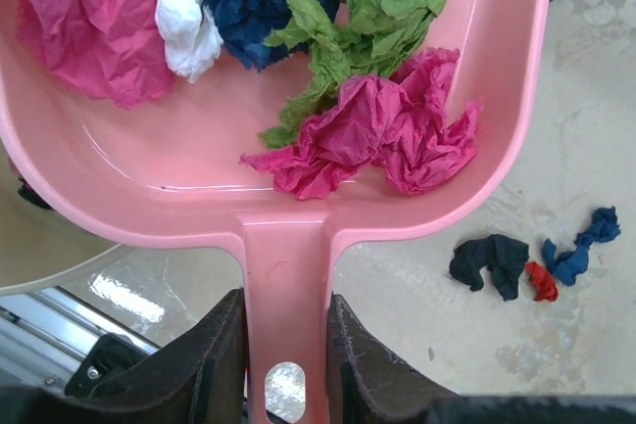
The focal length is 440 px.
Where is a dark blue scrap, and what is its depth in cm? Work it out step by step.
Pixel: (567, 264)
Opposite edges: (550, 272), (610, 207)
Apparent size = √((610 − 550)² + (272 − 207)²) = 88 px
Real size ≈ 10.5 cm
Distance = focal length × real size ÷ apparent size = 440 × 10.5 ÷ 88 = 52.5 cm
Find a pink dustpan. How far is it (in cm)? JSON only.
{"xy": [137, 172], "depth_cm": 13.8}
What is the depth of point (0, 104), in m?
0.102
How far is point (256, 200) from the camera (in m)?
0.140
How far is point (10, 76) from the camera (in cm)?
10.6
